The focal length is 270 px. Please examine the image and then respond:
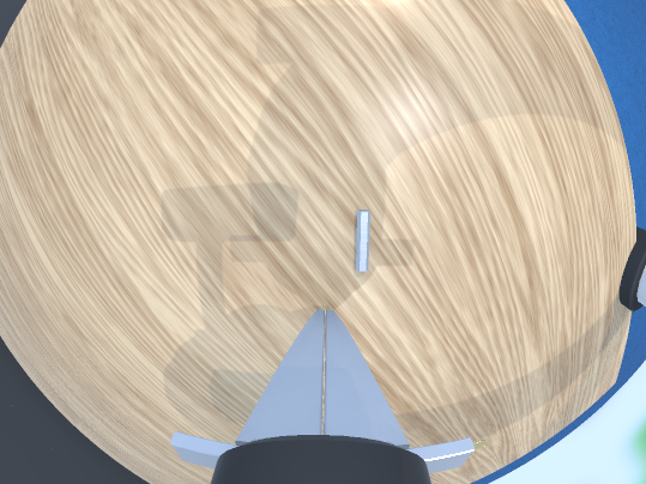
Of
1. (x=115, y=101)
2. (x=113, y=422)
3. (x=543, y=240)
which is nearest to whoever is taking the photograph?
(x=115, y=101)

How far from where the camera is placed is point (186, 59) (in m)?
0.116

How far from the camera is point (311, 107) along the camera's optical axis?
126 mm

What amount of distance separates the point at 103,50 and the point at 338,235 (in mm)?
212

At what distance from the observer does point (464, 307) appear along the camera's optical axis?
16.0cm

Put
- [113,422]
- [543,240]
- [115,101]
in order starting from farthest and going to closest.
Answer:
[113,422] → [543,240] → [115,101]

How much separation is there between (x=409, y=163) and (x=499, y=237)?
77 millimetres

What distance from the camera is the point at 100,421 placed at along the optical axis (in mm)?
249

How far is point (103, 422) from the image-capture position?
0.812ft

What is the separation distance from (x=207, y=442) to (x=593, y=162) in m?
0.280

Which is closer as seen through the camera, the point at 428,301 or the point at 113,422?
the point at 428,301

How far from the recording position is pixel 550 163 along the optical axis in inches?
5.01

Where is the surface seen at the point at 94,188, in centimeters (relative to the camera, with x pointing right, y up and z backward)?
(-16.3, 3.9, -14.0)

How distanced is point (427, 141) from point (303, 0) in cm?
10.6

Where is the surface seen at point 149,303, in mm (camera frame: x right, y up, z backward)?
(-129, -45, -167)

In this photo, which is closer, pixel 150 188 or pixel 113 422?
pixel 150 188

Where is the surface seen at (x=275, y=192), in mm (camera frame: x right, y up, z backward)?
(-26, 27, -140)

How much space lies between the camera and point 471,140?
5.02 inches

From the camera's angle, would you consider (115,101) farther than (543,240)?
No

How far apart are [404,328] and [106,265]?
0.224 meters

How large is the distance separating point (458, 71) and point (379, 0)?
6.0 centimetres

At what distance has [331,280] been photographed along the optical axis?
0.156 m

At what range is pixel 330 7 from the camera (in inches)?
4.21
